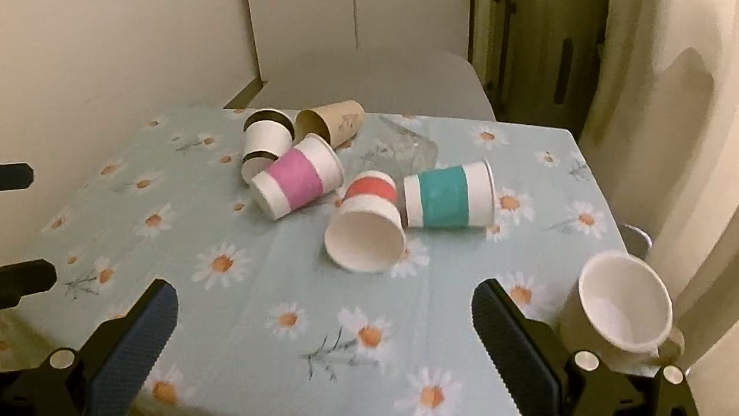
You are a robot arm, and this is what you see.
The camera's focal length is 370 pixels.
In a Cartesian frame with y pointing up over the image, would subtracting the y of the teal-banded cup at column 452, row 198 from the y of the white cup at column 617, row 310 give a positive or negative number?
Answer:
Negative
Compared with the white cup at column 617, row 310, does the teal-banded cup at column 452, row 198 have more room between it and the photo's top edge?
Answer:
No
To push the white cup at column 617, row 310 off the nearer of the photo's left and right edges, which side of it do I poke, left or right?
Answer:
Left
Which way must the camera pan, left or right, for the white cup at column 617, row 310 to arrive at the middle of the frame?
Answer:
Right
